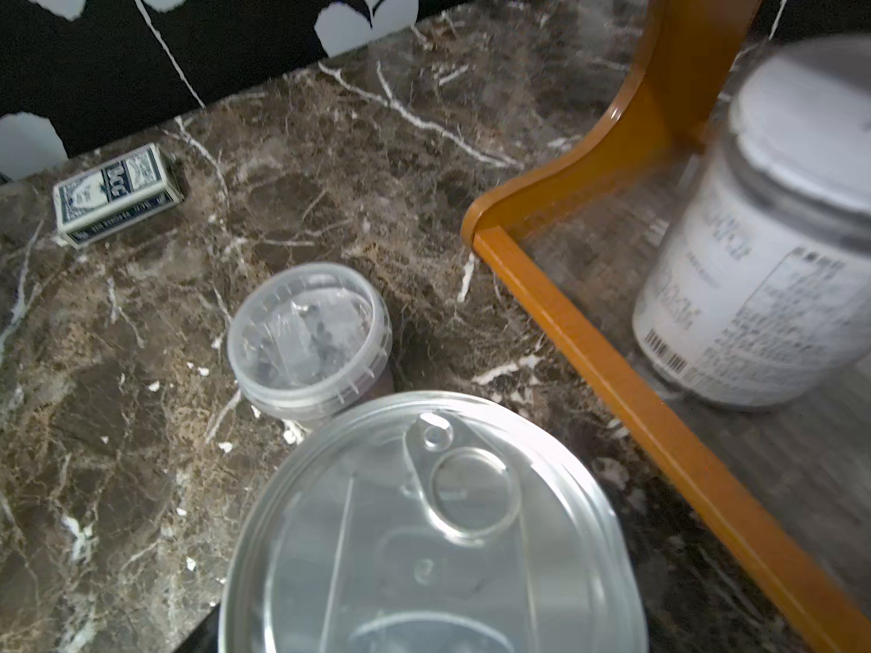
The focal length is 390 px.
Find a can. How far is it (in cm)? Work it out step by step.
Location: (489, 556)
Edges: (238, 544), (624, 544)
Span in pixels = 624 - 238 = 386 px
True span: about 7.6 cm
Distance = focal length * true span / span in pixels = 390 * 7.6 / 386 = 7.7 cm
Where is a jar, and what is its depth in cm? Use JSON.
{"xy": [827, 234], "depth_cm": 10.5}
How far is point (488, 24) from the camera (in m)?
0.44
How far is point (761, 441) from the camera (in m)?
0.18
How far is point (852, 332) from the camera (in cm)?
12.5
